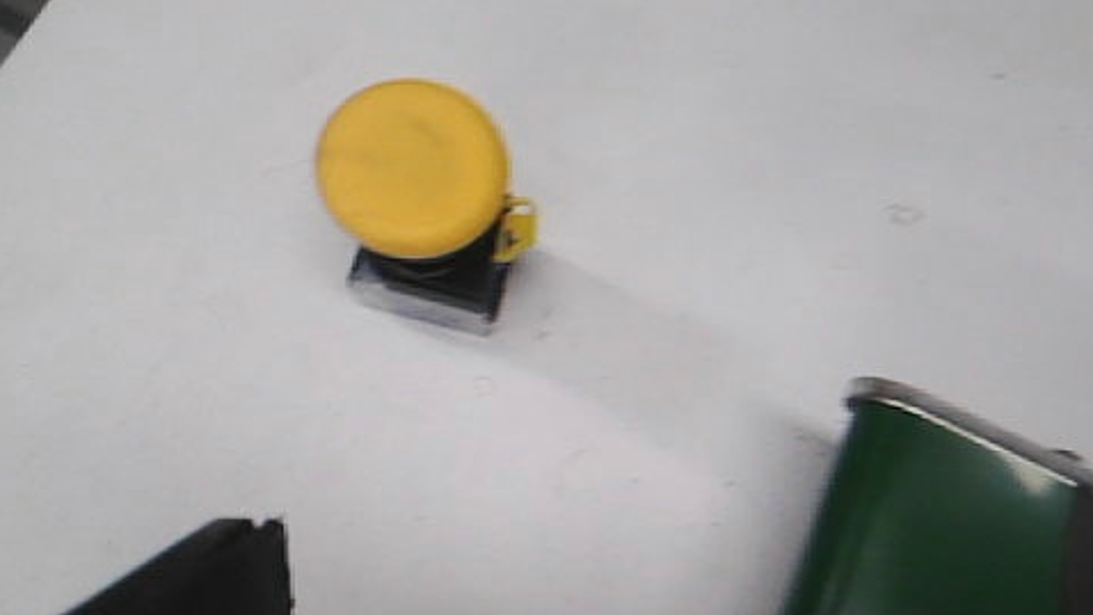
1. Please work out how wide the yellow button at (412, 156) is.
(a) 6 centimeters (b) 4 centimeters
b
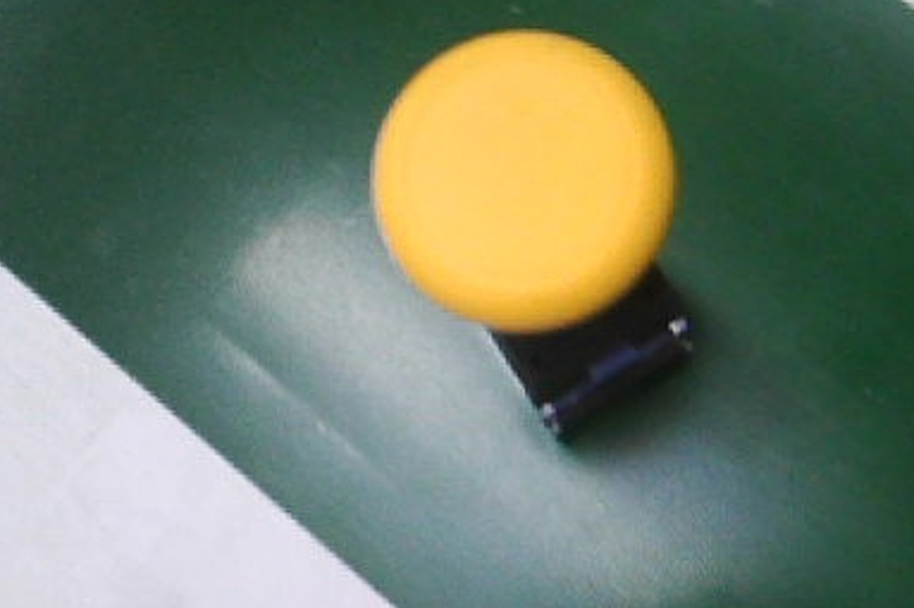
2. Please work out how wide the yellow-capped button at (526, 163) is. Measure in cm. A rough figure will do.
3 centimeters.
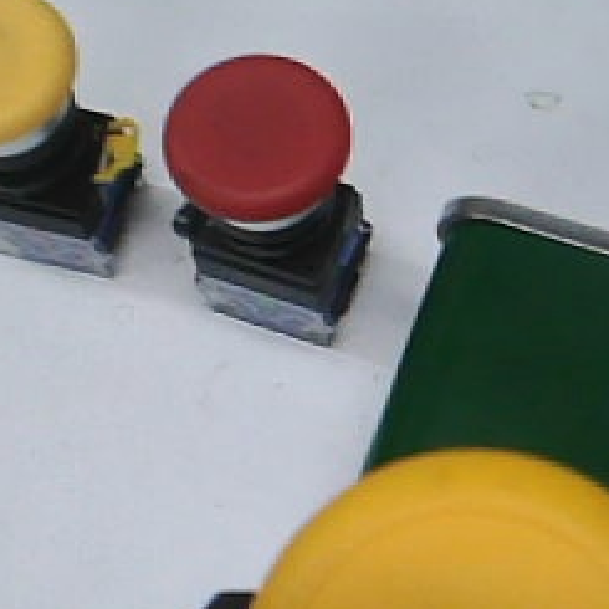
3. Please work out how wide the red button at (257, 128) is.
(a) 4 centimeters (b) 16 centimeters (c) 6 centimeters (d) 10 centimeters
a
